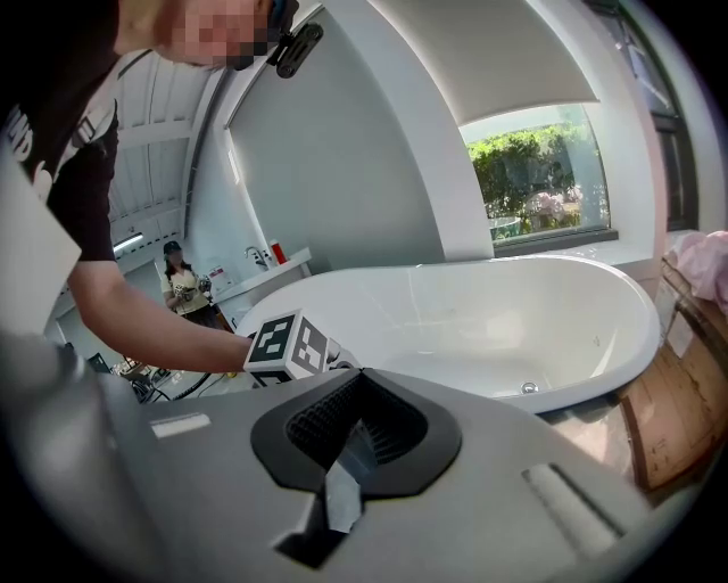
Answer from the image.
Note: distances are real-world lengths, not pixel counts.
What is the direct line distance between point (495,199) and point (462,254)?
Answer: Approx. 45.2 cm.
How much distance separates the camera from point (495,199)?
Answer: Approx. 72.8 cm.
depth of point (373,301)
Answer: Approx. 87.1 cm.
Estimate how far point (250,236) lies from point (373,301) in the physical scene.
Answer: Approx. 142.2 cm.
distance camera point (446,228)
Answer: Approx. 63.9 cm.
How far off is point (446,228) from point (385,268)?
Answer: Approx. 34.0 cm.
In this image, is point (385,268) over 60 cm away from the camera? Reply YES or NO.
Answer: YES.
